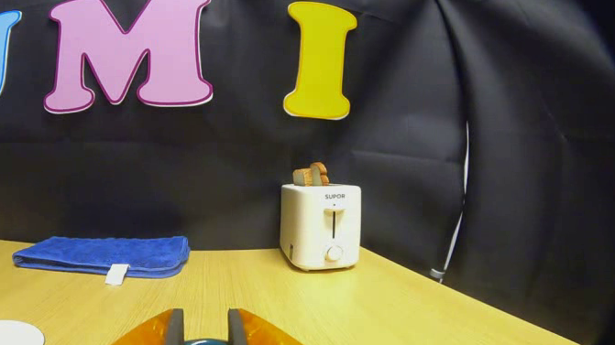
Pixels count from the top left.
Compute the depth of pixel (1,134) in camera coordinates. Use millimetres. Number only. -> 407
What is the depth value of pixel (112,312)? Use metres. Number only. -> 0.276
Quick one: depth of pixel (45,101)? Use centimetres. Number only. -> 44.7
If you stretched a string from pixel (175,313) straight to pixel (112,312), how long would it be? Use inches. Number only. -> 10.8
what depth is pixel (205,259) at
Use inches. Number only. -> 23.0
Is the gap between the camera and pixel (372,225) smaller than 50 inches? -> Yes.
